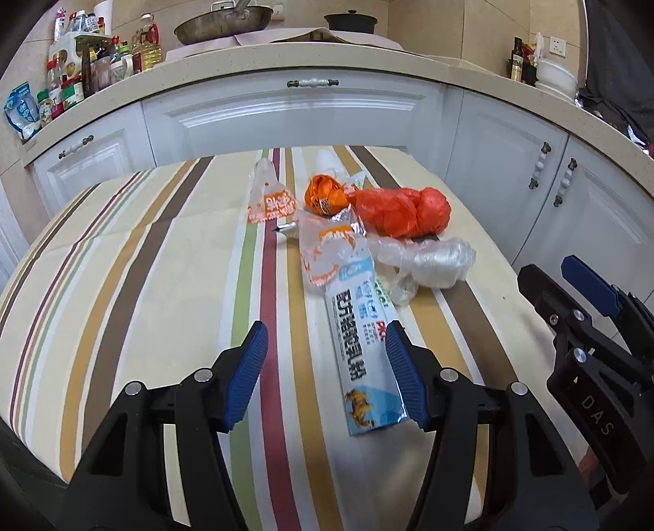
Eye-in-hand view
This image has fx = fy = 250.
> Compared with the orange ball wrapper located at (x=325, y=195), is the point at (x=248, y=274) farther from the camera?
no
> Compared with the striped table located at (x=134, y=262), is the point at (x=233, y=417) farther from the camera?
no
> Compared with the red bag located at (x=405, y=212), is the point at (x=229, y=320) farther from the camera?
no
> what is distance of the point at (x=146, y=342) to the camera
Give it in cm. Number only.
14.8
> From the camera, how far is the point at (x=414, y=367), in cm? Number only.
8.3
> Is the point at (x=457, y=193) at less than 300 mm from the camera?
no
